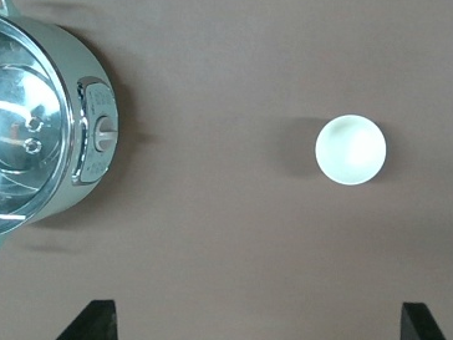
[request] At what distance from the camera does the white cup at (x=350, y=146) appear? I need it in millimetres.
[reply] 578 millimetres
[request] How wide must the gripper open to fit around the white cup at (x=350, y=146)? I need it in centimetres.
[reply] 8.0 centimetres
